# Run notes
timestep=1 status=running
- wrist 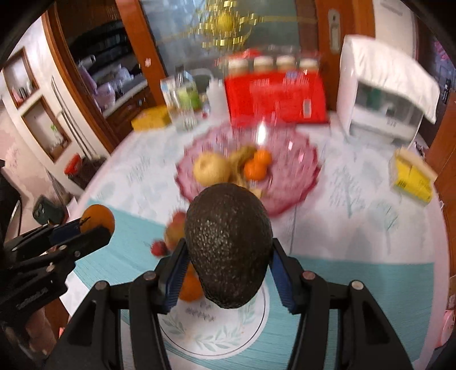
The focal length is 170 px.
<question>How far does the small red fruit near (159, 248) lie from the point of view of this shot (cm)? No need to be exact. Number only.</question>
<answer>28</answer>
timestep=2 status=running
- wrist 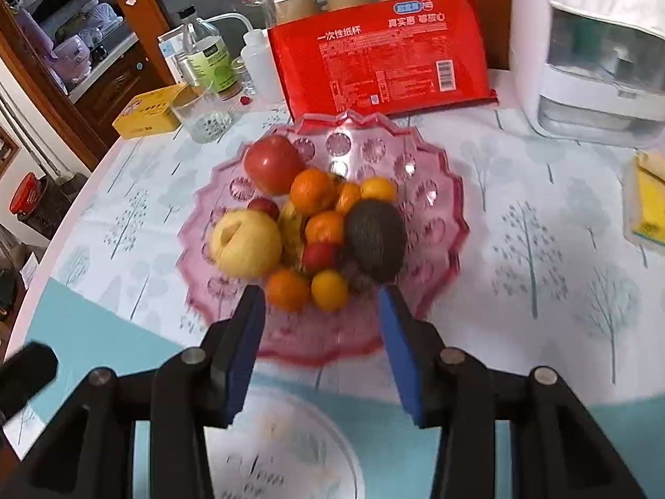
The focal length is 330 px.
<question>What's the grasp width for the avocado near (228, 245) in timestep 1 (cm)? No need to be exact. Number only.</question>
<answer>5</answer>
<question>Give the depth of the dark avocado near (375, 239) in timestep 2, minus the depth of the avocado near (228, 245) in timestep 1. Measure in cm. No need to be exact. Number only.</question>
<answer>19</answer>
